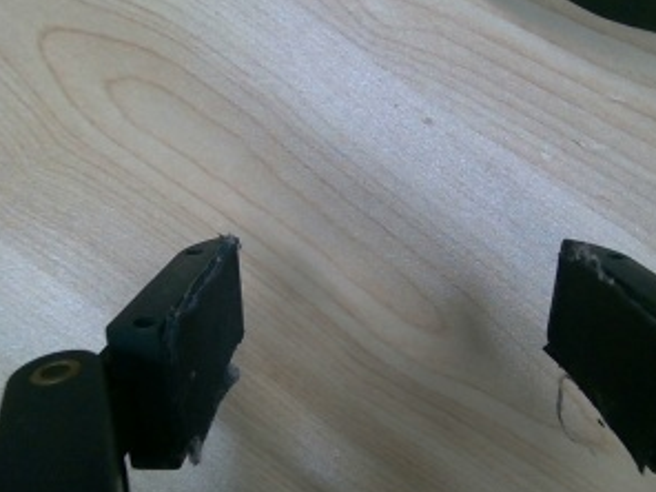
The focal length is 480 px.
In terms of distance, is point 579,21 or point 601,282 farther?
point 579,21

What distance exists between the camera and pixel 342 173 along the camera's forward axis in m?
0.121

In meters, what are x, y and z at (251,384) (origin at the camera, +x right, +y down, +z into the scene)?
(-0.018, 0.033, 0.113)

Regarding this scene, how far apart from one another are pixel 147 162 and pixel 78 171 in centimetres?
1.7

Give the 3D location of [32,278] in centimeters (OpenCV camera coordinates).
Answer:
(-7.0, 0.8, 11.7)

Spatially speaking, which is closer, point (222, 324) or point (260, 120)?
point (222, 324)

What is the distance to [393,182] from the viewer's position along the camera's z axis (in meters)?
0.121

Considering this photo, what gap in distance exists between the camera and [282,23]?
0.419 feet

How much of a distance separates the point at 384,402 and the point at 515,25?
0.105 metres

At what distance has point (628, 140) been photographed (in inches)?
4.87

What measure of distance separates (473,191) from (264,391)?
0.071 metres

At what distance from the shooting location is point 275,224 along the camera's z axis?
0.392ft

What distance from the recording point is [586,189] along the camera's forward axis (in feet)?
0.399

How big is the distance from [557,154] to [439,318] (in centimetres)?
5.4

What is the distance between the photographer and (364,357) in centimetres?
11.5

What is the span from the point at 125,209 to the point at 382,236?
63mm

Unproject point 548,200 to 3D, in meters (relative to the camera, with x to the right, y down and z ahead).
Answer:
(0.057, -0.012, 0.121)

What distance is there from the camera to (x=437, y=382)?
114mm

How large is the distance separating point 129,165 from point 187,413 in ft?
0.237

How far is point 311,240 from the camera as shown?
0.119m
